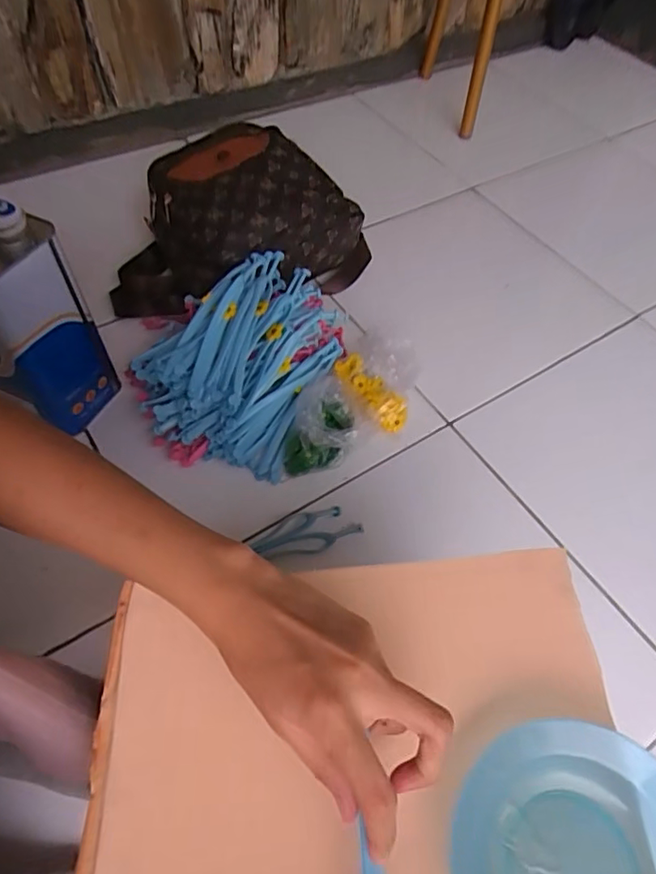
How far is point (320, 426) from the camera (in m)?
0.650
